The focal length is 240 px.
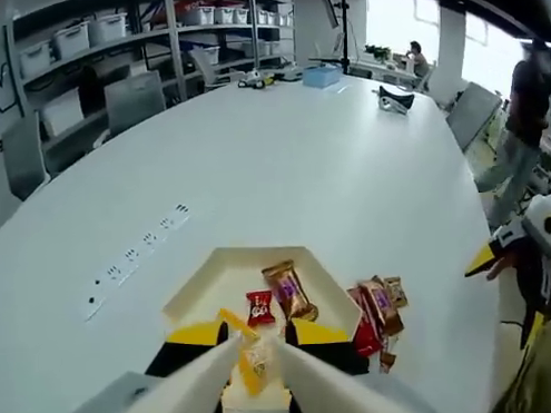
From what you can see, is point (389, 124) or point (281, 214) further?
point (389, 124)

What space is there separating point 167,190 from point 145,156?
0.695 feet

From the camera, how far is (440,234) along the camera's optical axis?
34.8cm

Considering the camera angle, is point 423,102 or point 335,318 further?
point 423,102

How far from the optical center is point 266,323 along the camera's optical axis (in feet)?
0.791

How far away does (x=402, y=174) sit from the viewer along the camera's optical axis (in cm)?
48.7

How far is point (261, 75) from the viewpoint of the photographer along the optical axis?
108.4 centimetres

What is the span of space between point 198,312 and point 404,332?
0.255m

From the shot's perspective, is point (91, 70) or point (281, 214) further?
point (91, 70)

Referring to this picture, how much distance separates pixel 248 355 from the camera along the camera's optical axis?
0.197 m

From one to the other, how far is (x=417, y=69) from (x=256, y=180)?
3526mm

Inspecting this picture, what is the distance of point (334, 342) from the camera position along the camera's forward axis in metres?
0.080

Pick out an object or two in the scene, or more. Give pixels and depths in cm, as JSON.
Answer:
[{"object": "cream container", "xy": [214, 269], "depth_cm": 28.2}, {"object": "red candy", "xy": [259, 307], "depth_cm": 24.5}, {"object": "brown packet", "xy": [288, 289], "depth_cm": 25.7}, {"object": "socket strip", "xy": [135, 261], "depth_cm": 30.6}, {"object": "small orange-yellow wrapped candy", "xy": [254, 360], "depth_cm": 19.3}]

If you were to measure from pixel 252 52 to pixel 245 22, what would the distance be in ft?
1.933

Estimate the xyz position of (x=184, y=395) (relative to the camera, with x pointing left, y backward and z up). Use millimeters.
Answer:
(25, -47, -54)

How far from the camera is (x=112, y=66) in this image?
5.479 feet

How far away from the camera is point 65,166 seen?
1.284m

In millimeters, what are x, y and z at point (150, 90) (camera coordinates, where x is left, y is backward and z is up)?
(888, -1401, 869)
